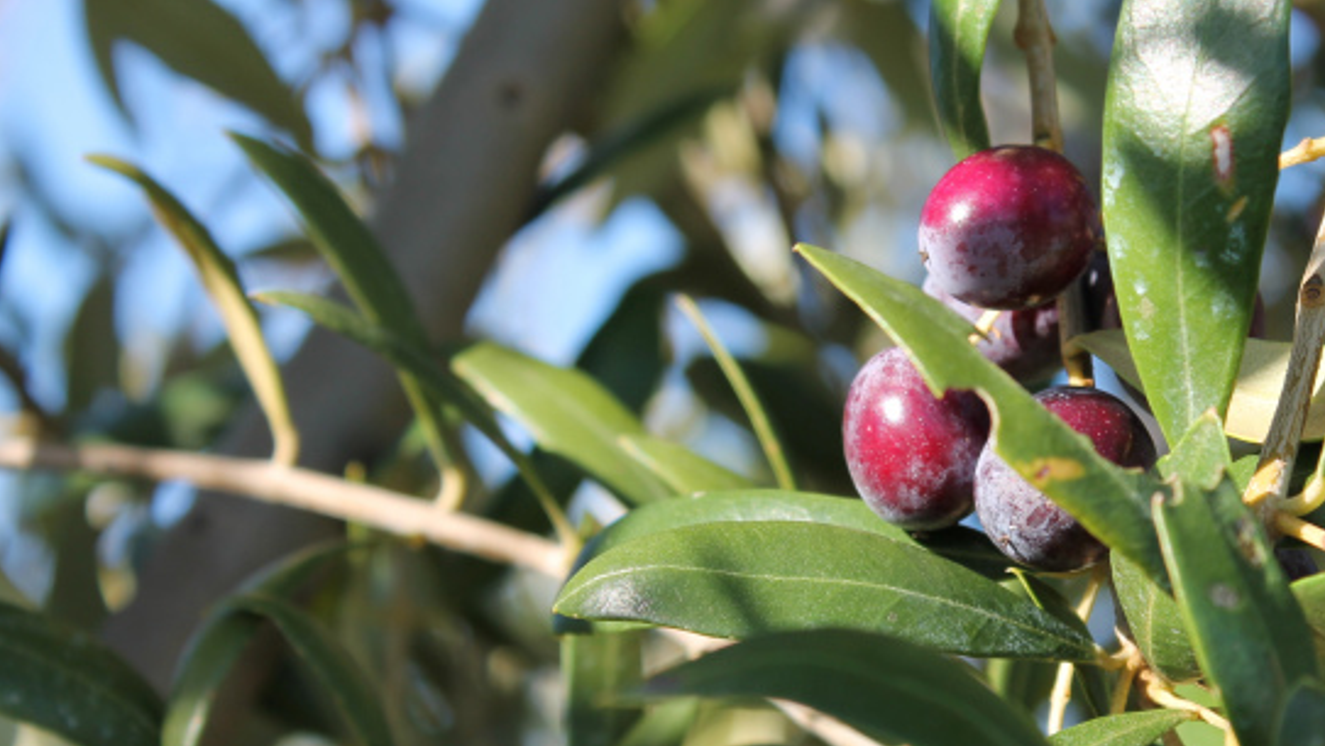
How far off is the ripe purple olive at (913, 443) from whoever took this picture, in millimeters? 238 millimeters.
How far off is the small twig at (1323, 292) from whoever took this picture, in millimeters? 217 millimeters.
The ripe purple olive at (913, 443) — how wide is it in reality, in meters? 0.018 meters.
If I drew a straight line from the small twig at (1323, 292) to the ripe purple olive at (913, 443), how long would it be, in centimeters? 5.1 centimeters.
